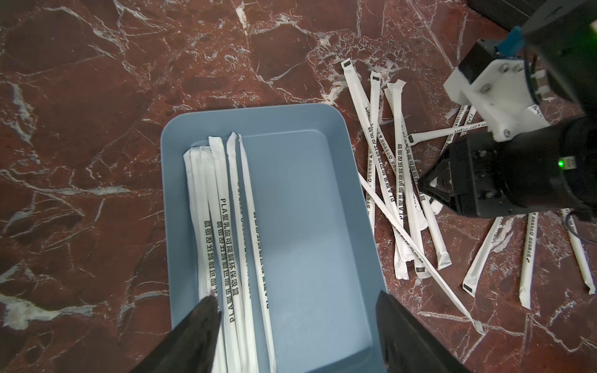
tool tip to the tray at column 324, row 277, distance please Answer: 0.139 m
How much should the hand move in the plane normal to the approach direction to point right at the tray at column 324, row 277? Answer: right by 0.028 m and down by 0.096 m
